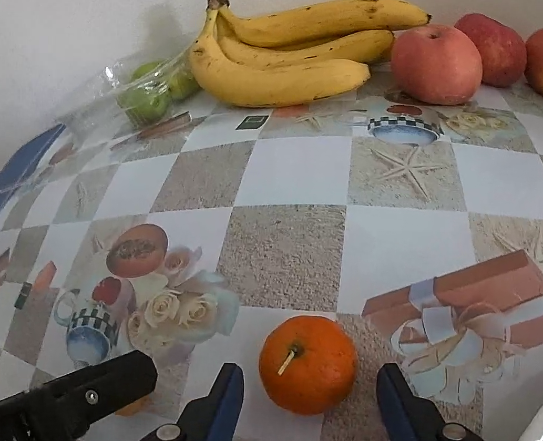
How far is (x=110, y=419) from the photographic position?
0.426ft

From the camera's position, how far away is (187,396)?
12.9cm

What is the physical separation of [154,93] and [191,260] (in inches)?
7.96

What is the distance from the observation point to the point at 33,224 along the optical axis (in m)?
0.275

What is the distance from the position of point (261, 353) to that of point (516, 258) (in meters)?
0.131

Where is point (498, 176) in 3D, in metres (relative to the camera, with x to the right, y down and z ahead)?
(0.135, -0.034, 0.160)

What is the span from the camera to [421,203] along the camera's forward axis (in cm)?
16.1

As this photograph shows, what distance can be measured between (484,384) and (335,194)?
12.4cm

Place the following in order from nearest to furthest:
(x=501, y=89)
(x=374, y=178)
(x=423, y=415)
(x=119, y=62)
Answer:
1. (x=423, y=415)
2. (x=374, y=178)
3. (x=501, y=89)
4. (x=119, y=62)

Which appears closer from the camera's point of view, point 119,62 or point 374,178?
point 374,178

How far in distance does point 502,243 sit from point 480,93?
0.553 ft

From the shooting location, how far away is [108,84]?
0.383 meters

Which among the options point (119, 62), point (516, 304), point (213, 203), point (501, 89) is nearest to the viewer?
point (516, 304)

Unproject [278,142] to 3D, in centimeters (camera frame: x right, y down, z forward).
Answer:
(0.4, -5.6, 22.4)

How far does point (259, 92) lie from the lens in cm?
25.0

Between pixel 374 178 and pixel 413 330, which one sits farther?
pixel 374 178

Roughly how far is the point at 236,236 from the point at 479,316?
0.430 ft

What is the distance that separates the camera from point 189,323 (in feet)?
0.503

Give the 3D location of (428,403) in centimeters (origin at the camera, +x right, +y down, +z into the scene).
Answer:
(4.7, 5.3, 7.7)

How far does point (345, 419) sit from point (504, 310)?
0.284 feet

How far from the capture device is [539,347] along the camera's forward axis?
9.6cm

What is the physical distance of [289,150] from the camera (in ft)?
0.704

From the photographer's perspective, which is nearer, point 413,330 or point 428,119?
point 413,330
